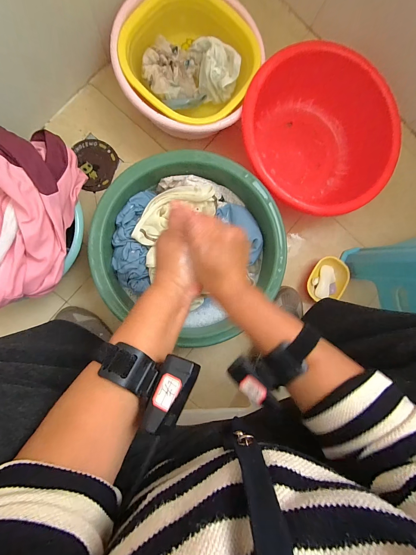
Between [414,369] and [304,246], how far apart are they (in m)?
0.43

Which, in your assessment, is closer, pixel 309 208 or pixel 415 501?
pixel 415 501

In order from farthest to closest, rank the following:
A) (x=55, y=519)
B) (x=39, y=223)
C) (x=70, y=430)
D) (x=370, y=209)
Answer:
(x=370, y=209), (x=39, y=223), (x=70, y=430), (x=55, y=519)

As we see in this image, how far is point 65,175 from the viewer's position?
0.43m

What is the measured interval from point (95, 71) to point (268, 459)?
816 mm

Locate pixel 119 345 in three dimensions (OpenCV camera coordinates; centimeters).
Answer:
(-8.7, 6.7, 24.6)

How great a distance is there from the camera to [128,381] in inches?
9.07

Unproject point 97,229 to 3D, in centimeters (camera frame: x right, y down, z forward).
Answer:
(-20.4, -8.8, 46.2)

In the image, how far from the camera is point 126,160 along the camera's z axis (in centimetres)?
61.7

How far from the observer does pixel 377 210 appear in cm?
71.0

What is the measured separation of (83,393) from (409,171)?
3.107 feet

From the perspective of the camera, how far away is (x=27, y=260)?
414 millimetres

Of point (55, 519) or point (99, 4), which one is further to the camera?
point (99, 4)

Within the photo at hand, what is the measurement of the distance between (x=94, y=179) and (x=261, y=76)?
0.43m

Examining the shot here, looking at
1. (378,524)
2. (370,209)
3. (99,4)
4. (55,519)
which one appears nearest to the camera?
(378,524)

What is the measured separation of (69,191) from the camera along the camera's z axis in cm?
44.6

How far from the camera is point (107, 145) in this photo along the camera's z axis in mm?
608

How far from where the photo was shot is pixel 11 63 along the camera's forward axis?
43.1 centimetres

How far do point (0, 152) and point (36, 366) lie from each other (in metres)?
0.32

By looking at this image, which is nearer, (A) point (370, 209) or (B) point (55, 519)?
(B) point (55, 519)

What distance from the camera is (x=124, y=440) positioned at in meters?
0.23

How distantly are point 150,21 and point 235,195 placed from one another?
0.38 meters

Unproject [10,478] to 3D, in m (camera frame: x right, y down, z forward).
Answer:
(-0.144, 0.147, 0.184)
